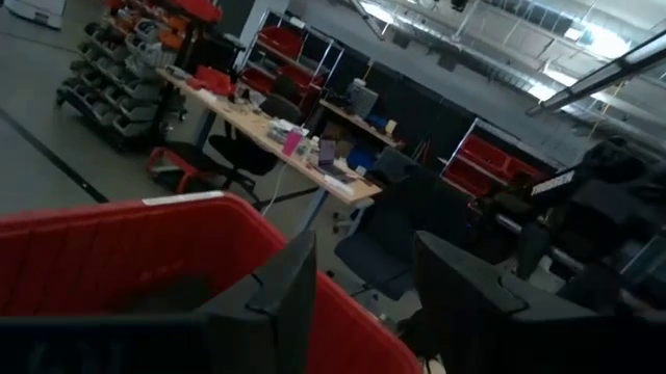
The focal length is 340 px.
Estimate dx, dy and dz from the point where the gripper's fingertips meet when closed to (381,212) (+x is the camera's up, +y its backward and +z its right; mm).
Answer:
(-137, -2241, 312)

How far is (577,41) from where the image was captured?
3.047 metres

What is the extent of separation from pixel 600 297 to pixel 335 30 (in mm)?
5330

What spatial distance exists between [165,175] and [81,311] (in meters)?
2.496

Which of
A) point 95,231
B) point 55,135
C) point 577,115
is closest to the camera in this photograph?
point 95,231

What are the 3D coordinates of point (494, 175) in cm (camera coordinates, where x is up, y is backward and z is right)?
(18.7, -416.0, 197.9)

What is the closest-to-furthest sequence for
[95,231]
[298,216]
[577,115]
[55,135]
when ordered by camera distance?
1. [95,231]
2. [55,135]
3. [298,216]
4. [577,115]

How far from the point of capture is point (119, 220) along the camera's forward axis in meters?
0.421

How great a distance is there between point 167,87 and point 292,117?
1.114 metres

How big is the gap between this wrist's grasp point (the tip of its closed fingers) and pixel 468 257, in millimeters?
35

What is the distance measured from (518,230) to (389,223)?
1941mm

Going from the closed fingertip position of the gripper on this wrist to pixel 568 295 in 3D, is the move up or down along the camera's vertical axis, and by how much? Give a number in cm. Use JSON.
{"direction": "down", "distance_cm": 8.6}

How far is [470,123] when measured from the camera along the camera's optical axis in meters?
4.411

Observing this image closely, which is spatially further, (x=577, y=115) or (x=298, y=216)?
(x=577, y=115)

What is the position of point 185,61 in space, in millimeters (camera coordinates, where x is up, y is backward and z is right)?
(1050, -2734, -1220)

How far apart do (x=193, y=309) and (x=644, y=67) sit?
2.972 meters

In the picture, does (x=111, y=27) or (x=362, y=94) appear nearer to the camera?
(x=111, y=27)

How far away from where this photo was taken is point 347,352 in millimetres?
529

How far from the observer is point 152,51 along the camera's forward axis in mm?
2594

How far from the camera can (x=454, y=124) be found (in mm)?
4451

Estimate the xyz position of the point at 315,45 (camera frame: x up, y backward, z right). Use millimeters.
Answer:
(2135, -4940, -284)

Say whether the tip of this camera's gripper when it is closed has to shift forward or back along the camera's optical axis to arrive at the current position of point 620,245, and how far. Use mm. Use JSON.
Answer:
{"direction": "forward", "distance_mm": 222}

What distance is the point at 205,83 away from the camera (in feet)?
8.938

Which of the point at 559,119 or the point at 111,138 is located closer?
the point at 111,138

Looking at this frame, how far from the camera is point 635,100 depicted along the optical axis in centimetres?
347.9

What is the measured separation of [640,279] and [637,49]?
2.667 metres

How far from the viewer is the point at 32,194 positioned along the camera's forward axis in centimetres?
188.0
